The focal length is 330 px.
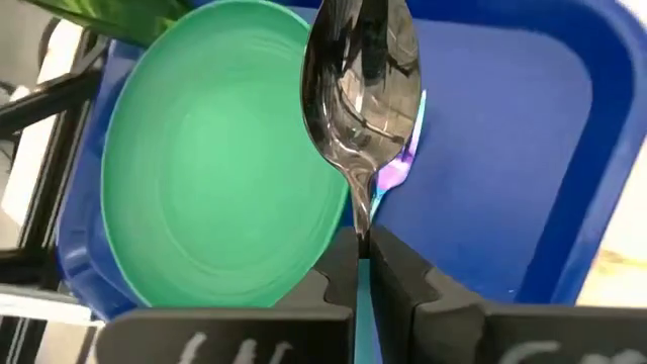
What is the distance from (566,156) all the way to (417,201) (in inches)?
3.39

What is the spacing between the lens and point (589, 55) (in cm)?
17.7

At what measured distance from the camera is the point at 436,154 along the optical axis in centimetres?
21.1

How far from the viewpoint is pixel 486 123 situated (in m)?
0.199

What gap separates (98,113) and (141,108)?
0.289 feet

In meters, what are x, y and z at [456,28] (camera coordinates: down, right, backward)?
(-0.100, 0.085, -0.210)

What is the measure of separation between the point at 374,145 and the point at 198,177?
22.1 centimetres

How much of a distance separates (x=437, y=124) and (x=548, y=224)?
86 millimetres

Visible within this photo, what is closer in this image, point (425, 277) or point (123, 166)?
point (425, 277)

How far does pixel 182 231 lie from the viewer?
11.04 inches

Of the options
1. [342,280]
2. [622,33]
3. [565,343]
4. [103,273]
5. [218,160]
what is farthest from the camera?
[103,273]

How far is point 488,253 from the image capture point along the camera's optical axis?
19.3 centimetres

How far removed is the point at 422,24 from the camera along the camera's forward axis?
8.67 inches

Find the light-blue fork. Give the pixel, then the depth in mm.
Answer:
(399, 167), 217 mm

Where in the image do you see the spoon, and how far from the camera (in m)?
(361, 85), 0.103 m

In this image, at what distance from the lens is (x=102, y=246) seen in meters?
0.354

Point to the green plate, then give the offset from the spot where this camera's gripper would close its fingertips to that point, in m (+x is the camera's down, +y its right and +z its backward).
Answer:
(223, 203), offset (-0.002, -0.095, -0.163)

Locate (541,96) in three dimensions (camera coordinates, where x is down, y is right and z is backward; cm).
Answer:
(-5.0, 12.5, -18.7)

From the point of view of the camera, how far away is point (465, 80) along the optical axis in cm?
20.6

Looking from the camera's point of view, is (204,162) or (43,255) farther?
(43,255)
